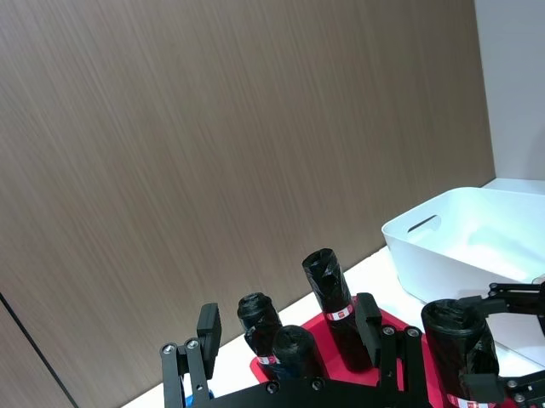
Q1. is the spot at pixel (x=444, y=384) behind the spot at pixel (x=59, y=286) depth-wise
A1. No

Q2. The spot at pixel (x=417, y=382) is how far from the camera, in m?
A2. About 0.127 metres

Q3. Who's closer to the camera, the spot at pixel (x=6, y=156) or the spot at pixel (x=495, y=298)?
A3. The spot at pixel (x=495, y=298)

Q4. Identify the one closer to the camera: the spot at pixel (x=351, y=138) or the spot at pixel (x=485, y=280).
A4. The spot at pixel (x=485, y=280)

Q5. how far apart the spot at pixel (x=351, y=138) and the spot at pixel (x=6, y=156)
Use m.
A5. About 0.536 metres

Q6. Please compute the straight-line distance between the spot at pixel (x=444, y=384) and the spot at pixel (x=495, y=298). Use m.
A6. About 0.081 metres

